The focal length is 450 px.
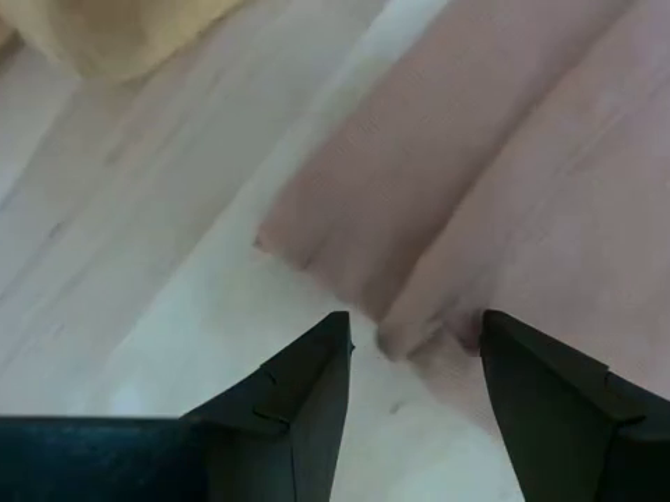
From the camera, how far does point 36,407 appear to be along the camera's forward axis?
0.13 metres

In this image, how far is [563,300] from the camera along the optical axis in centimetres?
11.3

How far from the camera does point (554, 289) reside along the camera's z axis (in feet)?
0.37

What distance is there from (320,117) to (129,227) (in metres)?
0.06

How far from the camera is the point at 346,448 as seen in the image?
0.420 feet

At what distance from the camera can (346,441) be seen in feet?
0.42

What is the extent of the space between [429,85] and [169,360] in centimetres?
9.8

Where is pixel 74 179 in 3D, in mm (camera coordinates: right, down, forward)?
(-64, -18, 115)

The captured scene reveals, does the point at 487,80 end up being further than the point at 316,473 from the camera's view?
Yes

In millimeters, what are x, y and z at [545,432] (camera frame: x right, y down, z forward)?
(34, 29, 71)

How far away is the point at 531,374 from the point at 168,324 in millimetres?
92

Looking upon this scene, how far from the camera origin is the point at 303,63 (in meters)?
0.10

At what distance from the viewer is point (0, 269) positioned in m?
0.12

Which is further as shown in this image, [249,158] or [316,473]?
[249,158]

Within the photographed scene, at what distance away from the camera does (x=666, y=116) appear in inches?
3.94

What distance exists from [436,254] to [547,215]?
0.03 metres

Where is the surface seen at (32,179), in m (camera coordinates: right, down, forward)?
(-0.075, -0.018, 0.116)

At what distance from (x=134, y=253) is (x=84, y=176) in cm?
2.2

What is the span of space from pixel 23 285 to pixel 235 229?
2.36 inches

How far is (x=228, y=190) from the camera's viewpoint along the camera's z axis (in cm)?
11.3
